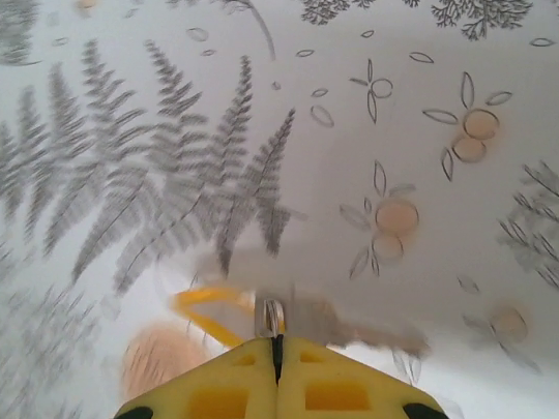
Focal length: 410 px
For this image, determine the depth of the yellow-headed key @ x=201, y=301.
14.4 cm

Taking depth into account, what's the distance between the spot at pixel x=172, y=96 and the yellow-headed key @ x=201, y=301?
7.8 cm

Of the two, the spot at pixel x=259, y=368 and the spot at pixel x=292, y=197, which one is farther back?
the spot at pixel x=292, y=197

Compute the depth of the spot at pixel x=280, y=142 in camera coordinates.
13.9 cm

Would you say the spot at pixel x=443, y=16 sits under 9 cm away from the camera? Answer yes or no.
no

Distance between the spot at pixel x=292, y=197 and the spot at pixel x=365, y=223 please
2.6 cm

